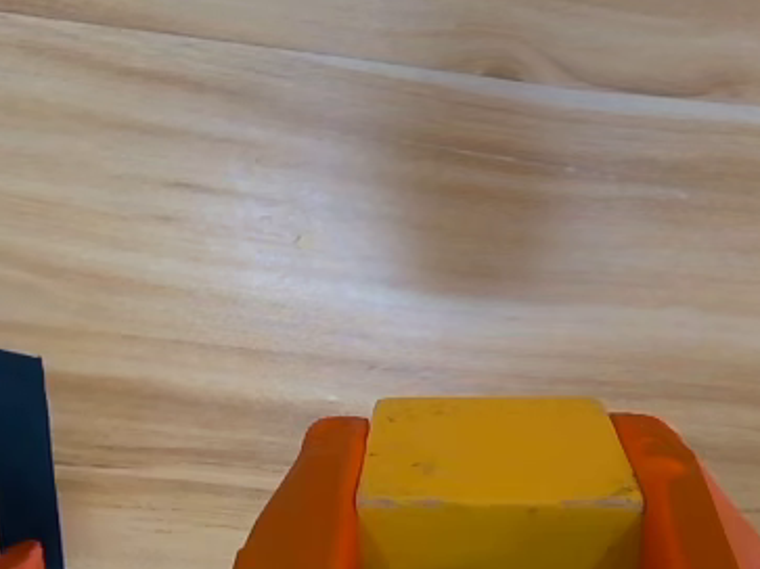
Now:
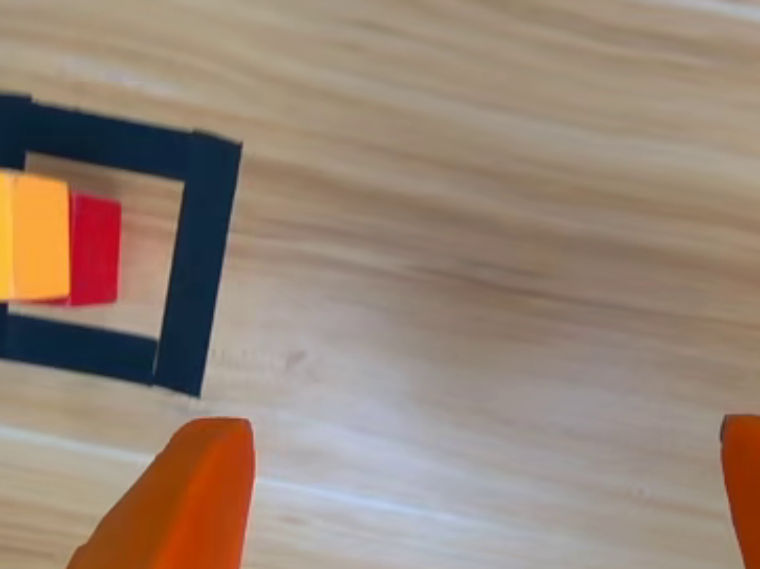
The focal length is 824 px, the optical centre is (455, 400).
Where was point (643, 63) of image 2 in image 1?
[596, 204]
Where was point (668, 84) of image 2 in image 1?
[634, 230]
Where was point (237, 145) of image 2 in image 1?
[34, 360]
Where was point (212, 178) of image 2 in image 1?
[12, 402]
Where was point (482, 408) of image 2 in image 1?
out of view
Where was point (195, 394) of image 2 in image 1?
out of view
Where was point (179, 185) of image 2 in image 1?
out of view
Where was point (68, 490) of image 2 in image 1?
out of view
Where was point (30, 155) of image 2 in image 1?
out of view
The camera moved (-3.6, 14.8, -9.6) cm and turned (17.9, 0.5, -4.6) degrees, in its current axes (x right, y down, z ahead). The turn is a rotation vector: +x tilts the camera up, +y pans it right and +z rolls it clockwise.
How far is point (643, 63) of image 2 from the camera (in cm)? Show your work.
Same point in image 1: (596, 204)
Lens distortion: small
Corrected for the turn = (596, 204) rotated by (-17.9, -0.5, 4.6) degrees = (590, 476)
Parallax in y = 476 - 63 = 413 px
Pixels from centre = 476 - 400 = 76 px
Depth = (focal length · move down - pixels from centre · move ahead) / parallax = (824 · 14.8 - 76 · (-9.6)) / 413 = (12195.2 - (-729.6)) / 413 = 12924.8 / 413 = 31.3 cm
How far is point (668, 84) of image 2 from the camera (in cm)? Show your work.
Same point in image 1: (634, 230)
Lens distortion: small
Corrected for the turn = (634, 230) rotated by (-17.9, -0.5, 4.6) degrees = (627, 504)
Parallax in y = 504 - 84 = 420 px
Pixels from centre = 504 - 400 = 104 px
Depth = (focal length · move down - pixels from centre · move ahead) / parallax = (824 · 14.8 - 104 · (-9.6)) / 420 = (12195.2 - (-998.4)) / 420 = 13193.6 / 420 = 31.4 cm
